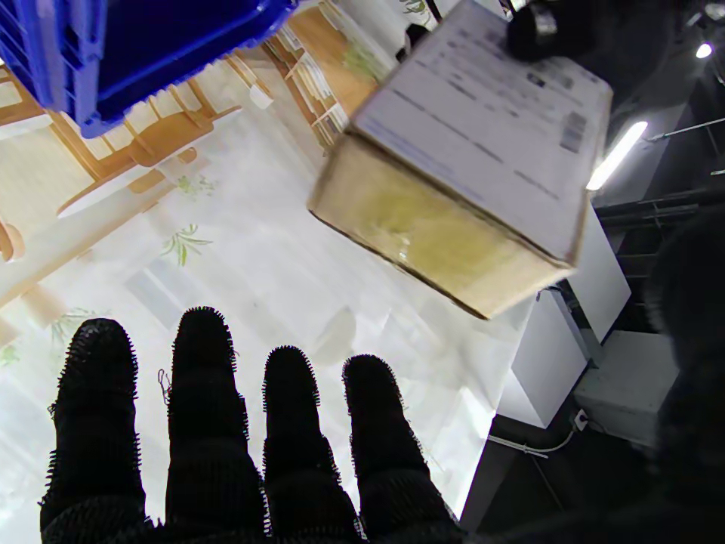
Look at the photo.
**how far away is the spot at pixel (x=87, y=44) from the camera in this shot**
16.1 cm

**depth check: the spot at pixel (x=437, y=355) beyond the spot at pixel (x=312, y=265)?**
Yes

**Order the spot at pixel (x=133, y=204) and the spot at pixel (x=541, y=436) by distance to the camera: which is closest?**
The spot at pixel (x=133, y=204)

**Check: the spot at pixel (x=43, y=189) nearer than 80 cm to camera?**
Yes

